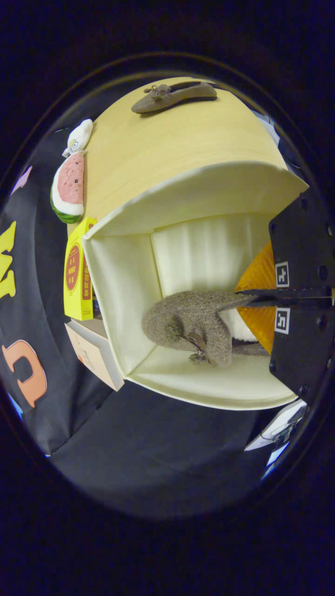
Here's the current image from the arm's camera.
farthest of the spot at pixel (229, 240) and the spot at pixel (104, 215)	the spot at pixel (104, 215)
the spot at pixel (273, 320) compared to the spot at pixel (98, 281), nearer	the spot at pixel (273, 320)
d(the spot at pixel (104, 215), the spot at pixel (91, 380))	794 mm
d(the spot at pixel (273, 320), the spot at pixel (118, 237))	197 mm
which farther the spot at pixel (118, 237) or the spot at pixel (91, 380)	the spot at pixel (91, 380)
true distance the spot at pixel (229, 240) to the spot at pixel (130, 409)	888 mm
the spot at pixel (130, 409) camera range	603 mm
